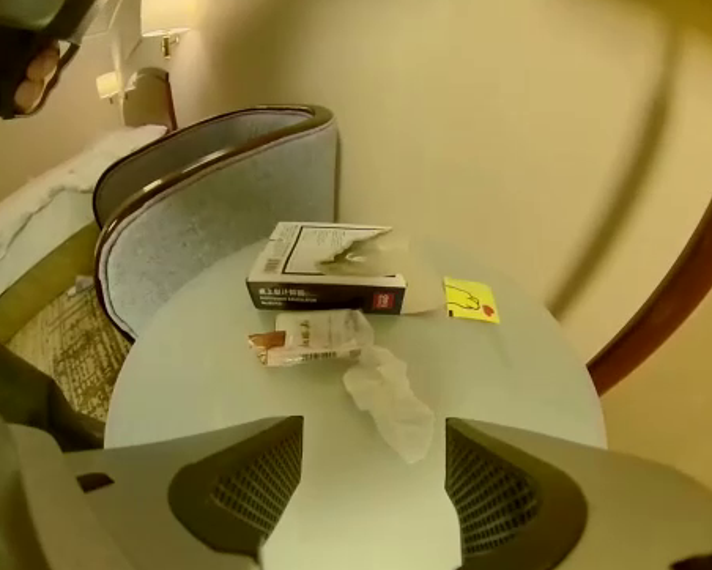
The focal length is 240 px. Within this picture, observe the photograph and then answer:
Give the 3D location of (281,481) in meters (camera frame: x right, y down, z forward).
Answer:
(-0.035, 0.086, 0.084)

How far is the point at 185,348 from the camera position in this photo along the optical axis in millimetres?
202

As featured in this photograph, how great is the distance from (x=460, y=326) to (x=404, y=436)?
12.5 centimetres

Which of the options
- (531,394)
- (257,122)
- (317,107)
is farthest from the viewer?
(257,122)

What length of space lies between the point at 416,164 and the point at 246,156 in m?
0.414

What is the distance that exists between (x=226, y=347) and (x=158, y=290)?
0.241 metres

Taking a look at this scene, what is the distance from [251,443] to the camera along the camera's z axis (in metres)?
0.072

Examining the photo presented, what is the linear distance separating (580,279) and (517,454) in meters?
0.666

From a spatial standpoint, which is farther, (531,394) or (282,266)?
(282,266)

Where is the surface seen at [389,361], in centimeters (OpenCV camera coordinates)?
(2.9, 6.6, 19.5)

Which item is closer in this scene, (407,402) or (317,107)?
(407,402)

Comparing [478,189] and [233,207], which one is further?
[478,189]

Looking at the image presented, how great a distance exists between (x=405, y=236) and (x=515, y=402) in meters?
0.241

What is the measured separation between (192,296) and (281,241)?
4.99 inches

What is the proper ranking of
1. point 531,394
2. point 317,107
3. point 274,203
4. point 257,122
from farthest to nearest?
point 257,122
point 317,107
point 274,203
point 531,394

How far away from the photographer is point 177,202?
0.305m

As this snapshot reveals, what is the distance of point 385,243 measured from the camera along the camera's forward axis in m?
0.296

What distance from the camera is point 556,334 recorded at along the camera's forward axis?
212 millimetres

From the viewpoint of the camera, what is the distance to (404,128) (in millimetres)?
539

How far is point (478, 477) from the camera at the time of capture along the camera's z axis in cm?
6.5

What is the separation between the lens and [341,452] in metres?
0.144

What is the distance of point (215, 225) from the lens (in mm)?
373

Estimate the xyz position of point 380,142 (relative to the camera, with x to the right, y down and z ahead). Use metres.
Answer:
(0.061, -0.390, 0.595)
